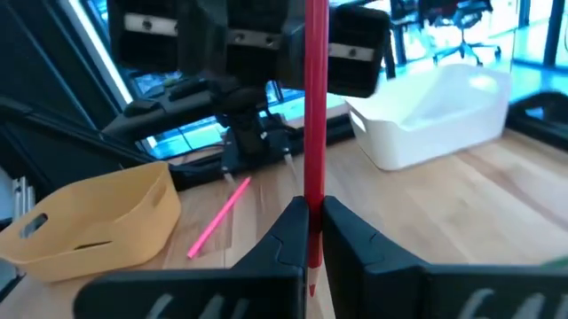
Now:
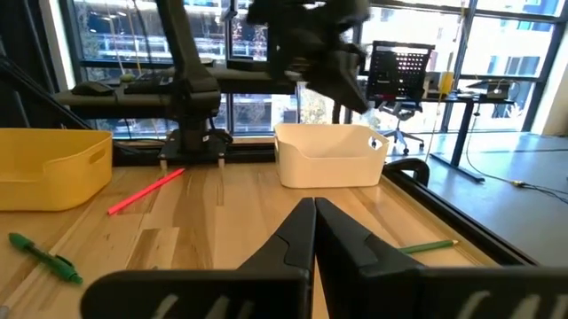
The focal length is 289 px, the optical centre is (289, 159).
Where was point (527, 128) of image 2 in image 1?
out of view
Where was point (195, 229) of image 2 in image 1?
hidden
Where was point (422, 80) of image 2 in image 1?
out of view
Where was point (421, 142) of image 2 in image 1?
[496, 48]
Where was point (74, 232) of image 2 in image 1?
hidden
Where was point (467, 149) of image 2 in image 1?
[564, 37]
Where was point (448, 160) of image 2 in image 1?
[539, 61]
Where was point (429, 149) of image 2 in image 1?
[512, 55]
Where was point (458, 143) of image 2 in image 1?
[550, 36]
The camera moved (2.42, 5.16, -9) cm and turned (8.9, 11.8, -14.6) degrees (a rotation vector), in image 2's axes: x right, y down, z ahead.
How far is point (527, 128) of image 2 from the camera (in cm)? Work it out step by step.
Same point in image 1: out of view, so can't triangulate
Estimated depth ≈ 423.9 cm
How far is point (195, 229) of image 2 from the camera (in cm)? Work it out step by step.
Same point in image 1: hidden, so can't triangulate
Estimated depth ≈ 36.2 cm
